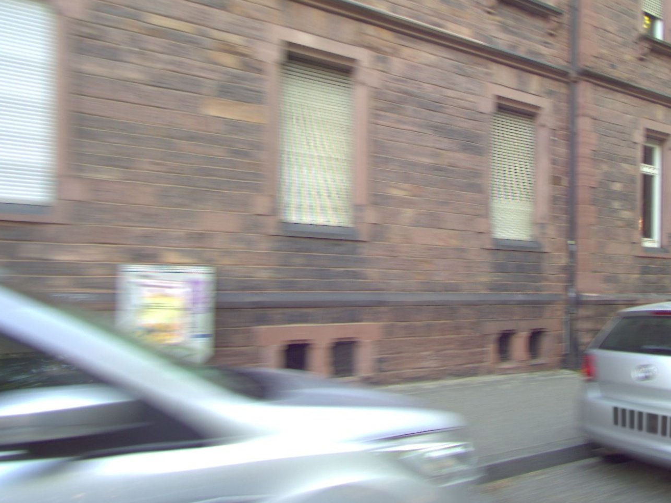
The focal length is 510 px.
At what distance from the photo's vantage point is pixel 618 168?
27.4ft

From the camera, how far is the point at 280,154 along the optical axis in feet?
20.7

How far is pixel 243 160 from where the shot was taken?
595 centimetres

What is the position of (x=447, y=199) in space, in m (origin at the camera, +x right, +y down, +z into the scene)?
(1.59, -0.70, 7.14)

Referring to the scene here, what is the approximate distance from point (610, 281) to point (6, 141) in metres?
8.38

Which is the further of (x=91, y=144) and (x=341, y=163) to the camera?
(x=341, y=163)

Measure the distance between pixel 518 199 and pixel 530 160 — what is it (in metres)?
0.66

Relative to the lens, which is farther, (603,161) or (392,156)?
(603,161)

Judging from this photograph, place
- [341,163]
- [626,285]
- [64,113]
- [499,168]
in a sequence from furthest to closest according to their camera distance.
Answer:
[626,285]
[499,168]
[341,163]
[64,113]

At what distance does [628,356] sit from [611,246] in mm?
5154

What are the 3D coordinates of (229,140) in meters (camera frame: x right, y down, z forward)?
(-1.15, -1.18, 5.92)

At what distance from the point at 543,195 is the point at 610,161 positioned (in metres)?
1.54

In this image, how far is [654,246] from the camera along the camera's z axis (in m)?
8.89

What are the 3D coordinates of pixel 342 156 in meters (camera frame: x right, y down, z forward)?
(0.10, -1.16, 6.68)

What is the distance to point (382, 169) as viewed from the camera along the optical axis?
22.0ft

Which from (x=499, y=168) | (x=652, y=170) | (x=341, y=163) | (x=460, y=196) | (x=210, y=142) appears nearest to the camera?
(x=210, y=142)

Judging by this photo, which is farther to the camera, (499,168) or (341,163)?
(499,168)

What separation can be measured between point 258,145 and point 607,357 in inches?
166

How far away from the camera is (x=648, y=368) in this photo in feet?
11.6

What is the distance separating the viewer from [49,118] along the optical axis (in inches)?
206

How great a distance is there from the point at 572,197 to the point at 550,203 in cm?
39

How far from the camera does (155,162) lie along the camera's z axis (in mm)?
5580

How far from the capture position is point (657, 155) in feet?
30.0
